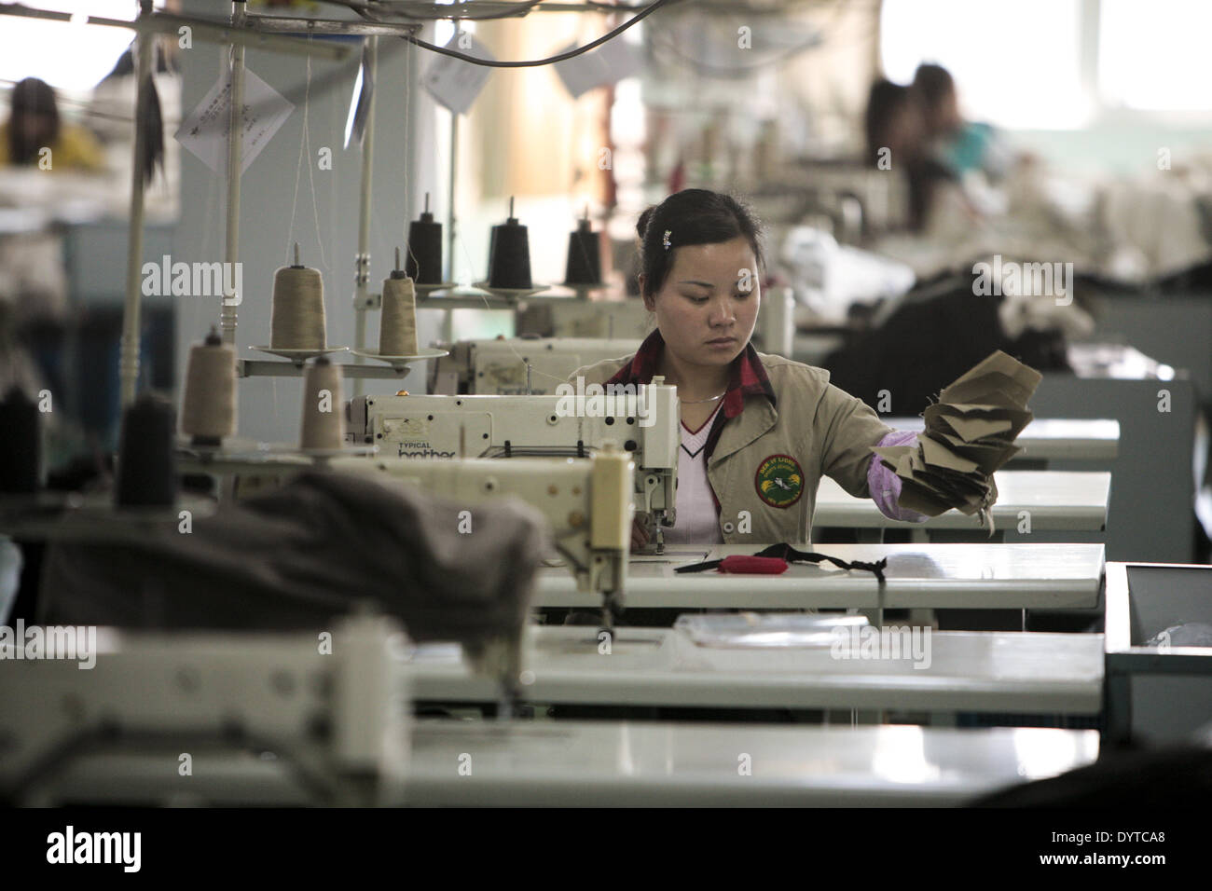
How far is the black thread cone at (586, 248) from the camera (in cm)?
475.0
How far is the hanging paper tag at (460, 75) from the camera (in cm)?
406.6
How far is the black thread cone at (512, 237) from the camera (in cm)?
420.7
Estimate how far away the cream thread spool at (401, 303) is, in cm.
326.6
